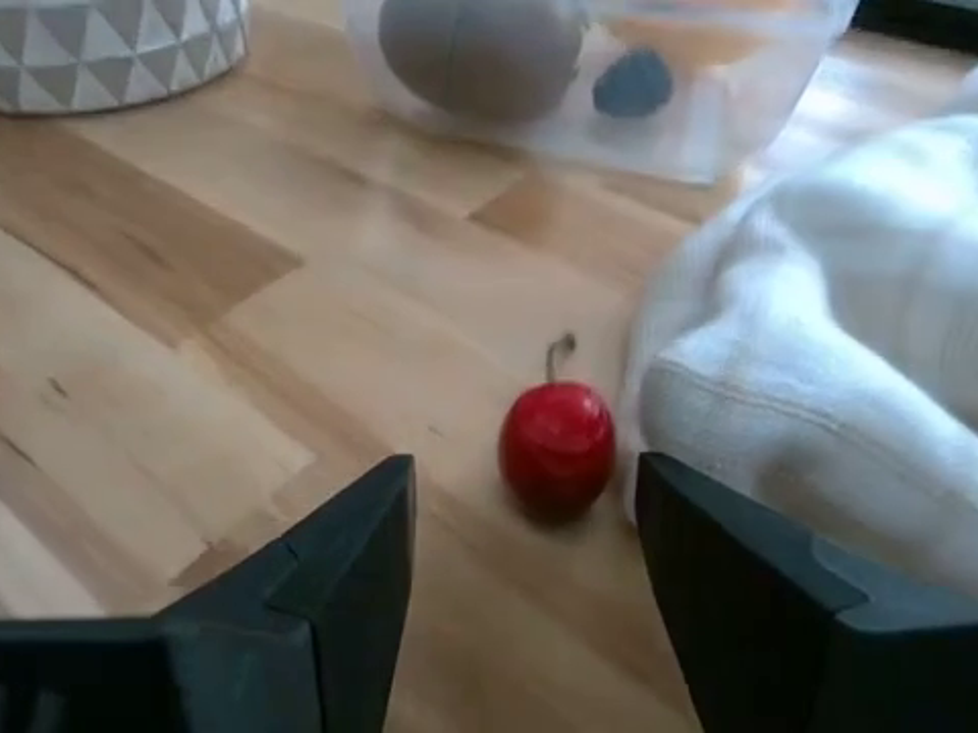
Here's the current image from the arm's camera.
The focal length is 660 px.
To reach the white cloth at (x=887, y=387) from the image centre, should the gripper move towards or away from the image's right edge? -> towards
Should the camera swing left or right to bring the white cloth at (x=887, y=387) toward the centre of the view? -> right
